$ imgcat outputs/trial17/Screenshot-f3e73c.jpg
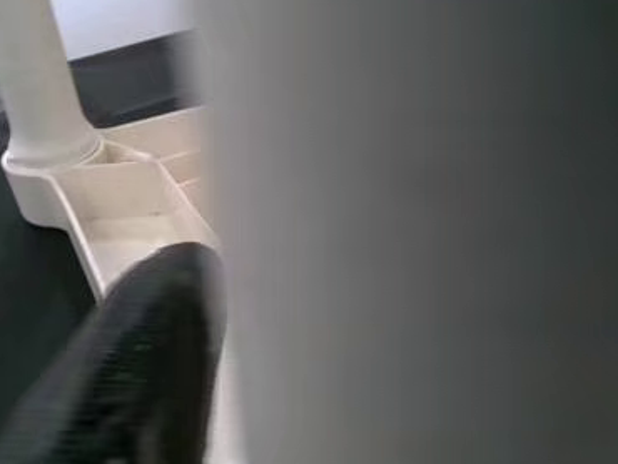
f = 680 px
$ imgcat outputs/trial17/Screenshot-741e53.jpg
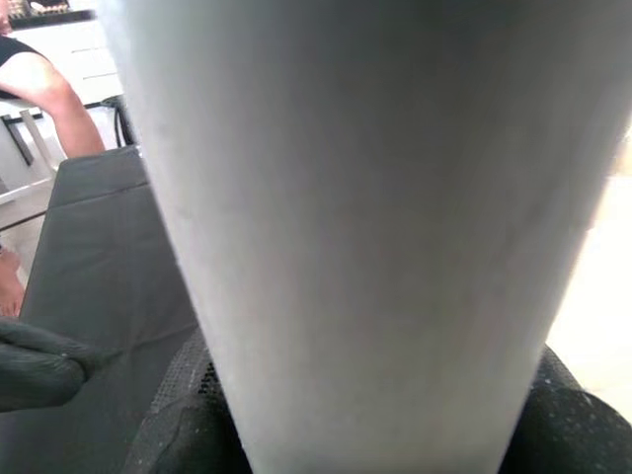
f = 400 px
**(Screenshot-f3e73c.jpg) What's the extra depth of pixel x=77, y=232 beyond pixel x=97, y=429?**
29 cm.

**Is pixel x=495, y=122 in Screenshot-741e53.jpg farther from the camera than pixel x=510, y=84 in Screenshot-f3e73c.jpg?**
No.

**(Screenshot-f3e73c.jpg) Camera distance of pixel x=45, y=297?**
35 cm.

